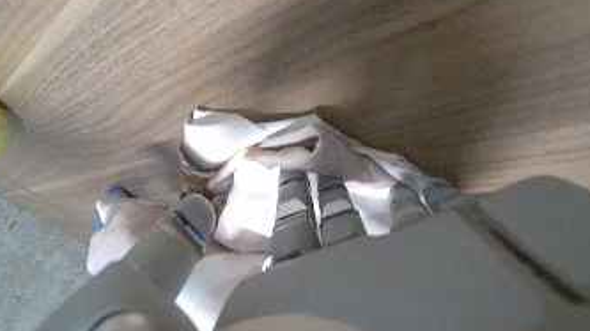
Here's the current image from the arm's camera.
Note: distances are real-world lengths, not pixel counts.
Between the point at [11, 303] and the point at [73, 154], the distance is 93.7 cm.
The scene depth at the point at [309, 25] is 15.3 cm.
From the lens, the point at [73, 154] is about 38.5 cm away.
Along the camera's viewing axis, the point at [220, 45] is 18.1 cm out.
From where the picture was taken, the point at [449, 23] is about 13.2 cm away.
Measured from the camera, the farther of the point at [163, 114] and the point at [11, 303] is the point at [11, 303].
